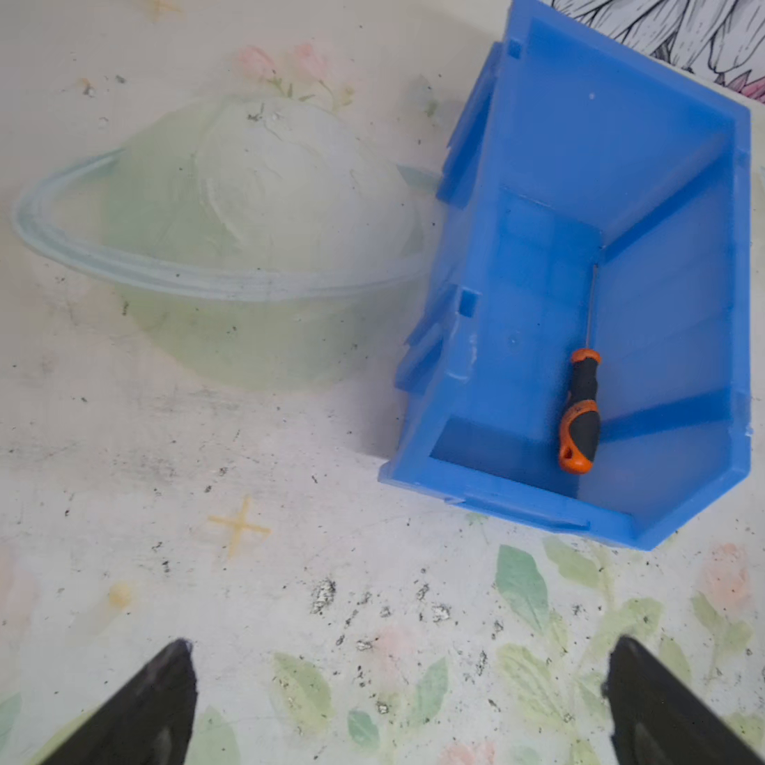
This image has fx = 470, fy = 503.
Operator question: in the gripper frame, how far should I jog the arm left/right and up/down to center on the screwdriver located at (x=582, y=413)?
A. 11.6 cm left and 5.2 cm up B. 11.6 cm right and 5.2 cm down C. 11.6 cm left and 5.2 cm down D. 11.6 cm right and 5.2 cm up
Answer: B. 11.6 cm right and 5.2 cm down
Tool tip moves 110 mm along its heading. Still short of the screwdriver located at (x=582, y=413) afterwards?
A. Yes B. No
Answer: A. Yes
